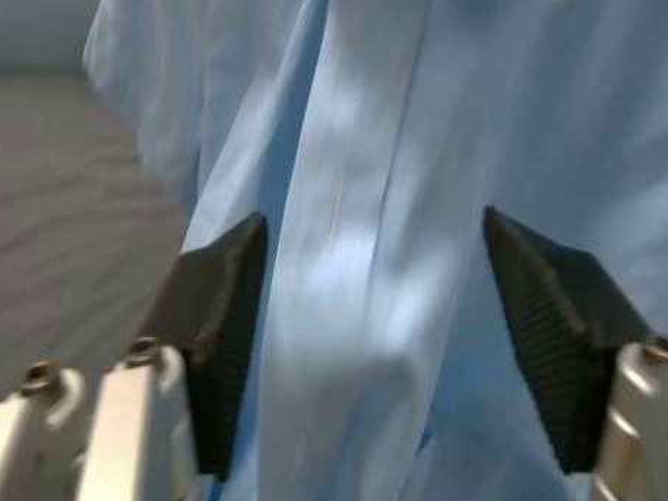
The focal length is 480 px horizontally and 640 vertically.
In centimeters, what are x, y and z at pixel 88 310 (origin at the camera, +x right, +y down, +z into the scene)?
(-41.8, 7.6, 80.7)

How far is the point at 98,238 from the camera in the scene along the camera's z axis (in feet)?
3.028

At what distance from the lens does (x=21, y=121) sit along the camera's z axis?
44.53 inches

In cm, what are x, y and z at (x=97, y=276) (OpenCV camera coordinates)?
(-42.9, 3.5, 86.0)

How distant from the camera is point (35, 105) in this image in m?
1.197

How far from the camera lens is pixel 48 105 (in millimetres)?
1211

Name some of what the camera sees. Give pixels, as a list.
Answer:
- placket (342, 295)

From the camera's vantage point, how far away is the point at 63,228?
3.032 ft

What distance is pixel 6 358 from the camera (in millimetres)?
733

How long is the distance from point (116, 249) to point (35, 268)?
135 mm

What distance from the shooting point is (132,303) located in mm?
833

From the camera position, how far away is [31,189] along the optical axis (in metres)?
0.983
